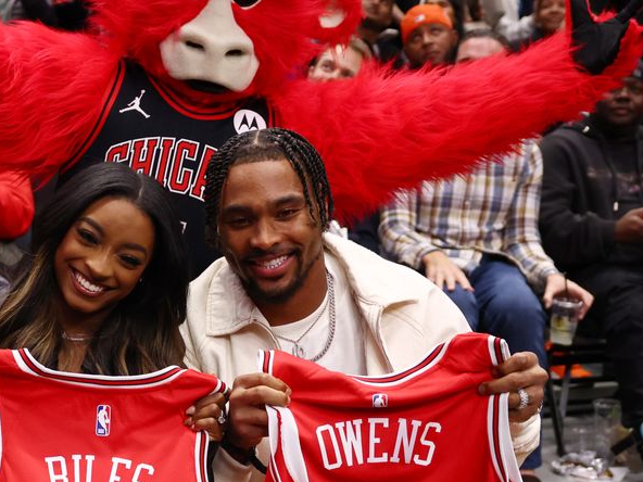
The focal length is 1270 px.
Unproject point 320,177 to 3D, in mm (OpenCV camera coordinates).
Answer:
(-1, -134, 2665)

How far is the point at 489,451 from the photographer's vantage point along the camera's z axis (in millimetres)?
2296

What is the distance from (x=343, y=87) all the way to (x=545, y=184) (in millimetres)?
1594

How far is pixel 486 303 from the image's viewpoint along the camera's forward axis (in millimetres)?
4418

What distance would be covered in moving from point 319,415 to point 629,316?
2.70 meters

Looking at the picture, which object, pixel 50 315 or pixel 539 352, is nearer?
pixel 50 315

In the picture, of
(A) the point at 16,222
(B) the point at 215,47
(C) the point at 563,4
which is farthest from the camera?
(C) the point at 563,4

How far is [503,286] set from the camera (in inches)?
174

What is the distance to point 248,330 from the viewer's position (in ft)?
8.37

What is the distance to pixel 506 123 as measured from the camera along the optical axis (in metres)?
3.49

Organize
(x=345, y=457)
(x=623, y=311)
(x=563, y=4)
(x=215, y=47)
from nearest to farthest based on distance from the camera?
(x=345, y=457)
(x=215, y=47)
(x=623, y=311)
(x=563, y=4)

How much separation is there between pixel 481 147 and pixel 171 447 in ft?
5.16

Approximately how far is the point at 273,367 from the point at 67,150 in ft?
4.07

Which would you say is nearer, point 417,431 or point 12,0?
point 417,431

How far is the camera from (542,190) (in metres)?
4.88

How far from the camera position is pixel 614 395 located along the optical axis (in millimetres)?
5416

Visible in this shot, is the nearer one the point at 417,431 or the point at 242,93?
the point at 417,431

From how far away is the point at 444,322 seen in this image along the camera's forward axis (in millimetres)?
2649

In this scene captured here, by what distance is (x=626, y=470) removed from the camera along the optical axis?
15.4 feet

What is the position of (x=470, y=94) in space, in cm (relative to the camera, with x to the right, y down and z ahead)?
(41, -40, 350)

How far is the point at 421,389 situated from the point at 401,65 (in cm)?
363

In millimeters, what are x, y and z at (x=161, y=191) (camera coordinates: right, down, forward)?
(-317, -98, 2492)

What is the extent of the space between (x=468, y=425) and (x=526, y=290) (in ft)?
7.05
